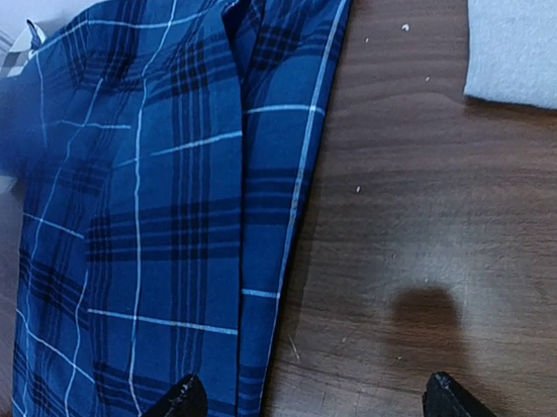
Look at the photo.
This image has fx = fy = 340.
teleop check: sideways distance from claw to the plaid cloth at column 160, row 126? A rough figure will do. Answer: left by 5 inches
